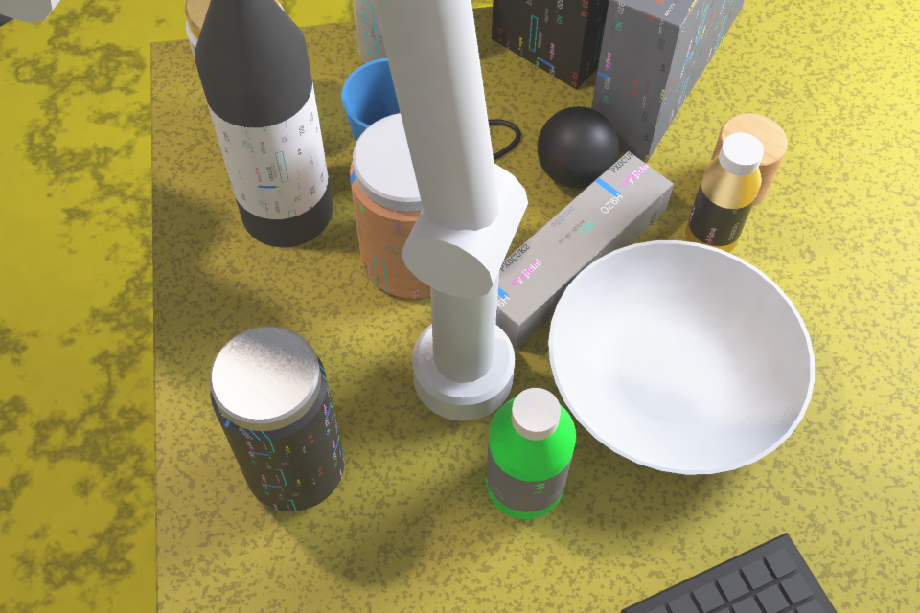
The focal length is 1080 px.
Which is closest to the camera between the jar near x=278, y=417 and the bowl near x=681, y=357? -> the jar
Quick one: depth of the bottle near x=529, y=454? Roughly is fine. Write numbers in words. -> six hundred eighty-one millimetres
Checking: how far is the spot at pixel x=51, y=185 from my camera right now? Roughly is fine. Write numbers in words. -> one thousand seven hundred seventy-three millimetres
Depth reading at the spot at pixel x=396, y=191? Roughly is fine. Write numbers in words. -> seven hundred forty-three millimetres
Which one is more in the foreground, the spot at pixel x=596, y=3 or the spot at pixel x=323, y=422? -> the spot at pixel x=323, y=422
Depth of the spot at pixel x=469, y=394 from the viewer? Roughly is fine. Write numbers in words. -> seven hundred seventy-two millimetres
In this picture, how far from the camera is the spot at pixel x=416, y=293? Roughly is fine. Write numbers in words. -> eight hundred forty millimetres
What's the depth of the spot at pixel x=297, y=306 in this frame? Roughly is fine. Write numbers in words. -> eight hundred forty-eight millimetres
